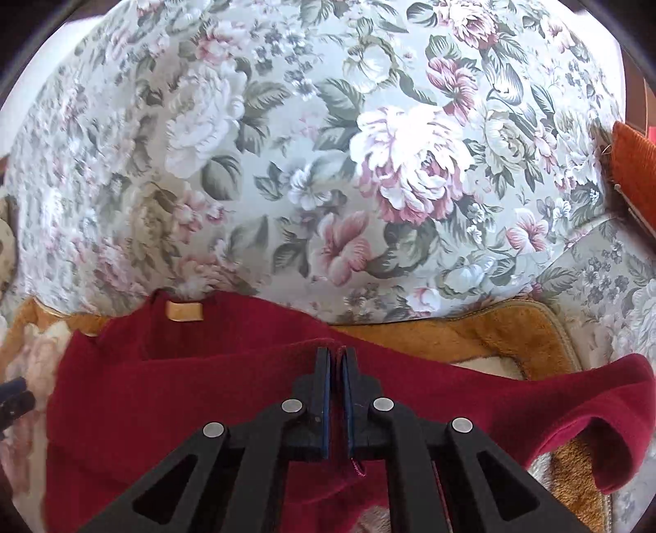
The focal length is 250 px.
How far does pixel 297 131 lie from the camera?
0.201 m

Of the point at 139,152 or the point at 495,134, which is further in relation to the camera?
the point at 139,152

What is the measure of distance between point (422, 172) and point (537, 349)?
198 millimetres

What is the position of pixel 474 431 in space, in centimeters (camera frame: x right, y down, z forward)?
(4.4, 4.3, 6.0)

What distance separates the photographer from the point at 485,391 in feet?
0.525

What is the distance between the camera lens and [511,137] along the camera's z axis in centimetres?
17.5

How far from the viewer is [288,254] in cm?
23.0

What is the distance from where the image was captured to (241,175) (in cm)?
21.2

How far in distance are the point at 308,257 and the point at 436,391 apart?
16.0 centimetres

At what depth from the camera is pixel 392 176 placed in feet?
0.675

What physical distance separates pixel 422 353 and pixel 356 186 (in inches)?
6.49

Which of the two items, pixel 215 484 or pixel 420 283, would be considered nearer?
pixel 215 484

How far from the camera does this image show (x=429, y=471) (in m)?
0.047

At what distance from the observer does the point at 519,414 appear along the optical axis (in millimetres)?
127

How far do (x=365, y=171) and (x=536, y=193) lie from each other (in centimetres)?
18.7

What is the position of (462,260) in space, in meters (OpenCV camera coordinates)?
(0.127, -0.029, 0.218)

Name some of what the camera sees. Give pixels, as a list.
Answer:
- sweater (185, 394)

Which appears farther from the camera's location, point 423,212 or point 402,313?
point 402,313
